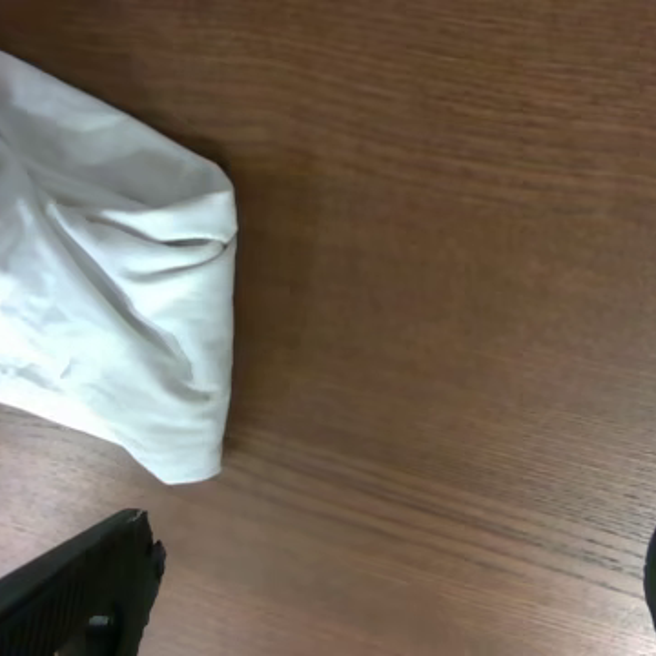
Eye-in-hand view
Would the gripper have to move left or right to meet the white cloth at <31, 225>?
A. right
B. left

B.

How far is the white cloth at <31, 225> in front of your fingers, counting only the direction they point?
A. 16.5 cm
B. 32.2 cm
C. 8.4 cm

A.

